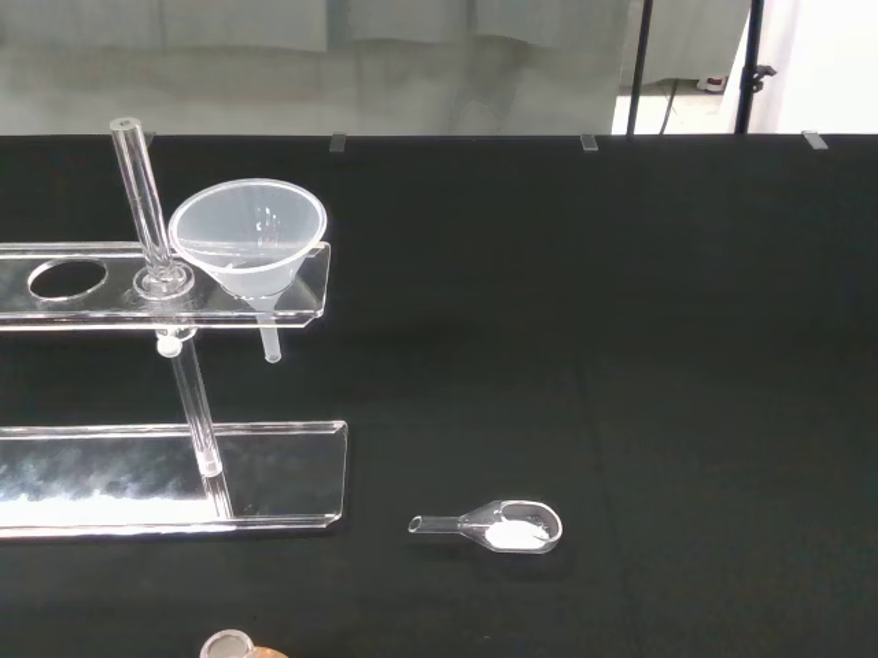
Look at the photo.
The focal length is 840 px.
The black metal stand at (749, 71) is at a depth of 1.28m.
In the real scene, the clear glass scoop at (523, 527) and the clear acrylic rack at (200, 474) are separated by 0.24m, point to point.
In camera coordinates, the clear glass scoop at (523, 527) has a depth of 0.59m.
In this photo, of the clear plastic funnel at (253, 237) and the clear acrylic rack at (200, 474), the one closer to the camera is the clear plastic funnel.
